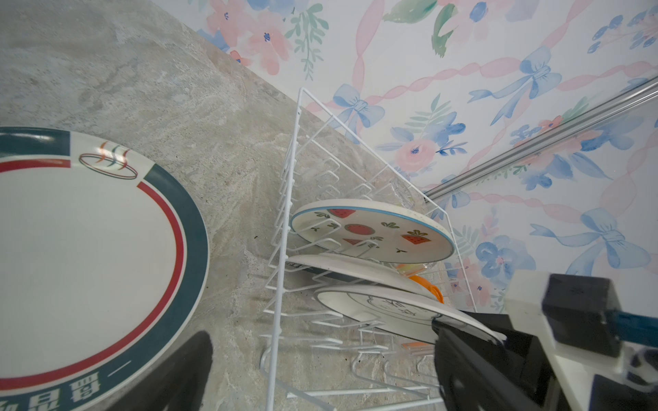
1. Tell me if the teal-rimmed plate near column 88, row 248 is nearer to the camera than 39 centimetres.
yes
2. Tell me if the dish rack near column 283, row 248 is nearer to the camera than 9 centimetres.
no
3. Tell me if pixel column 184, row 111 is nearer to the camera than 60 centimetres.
yes
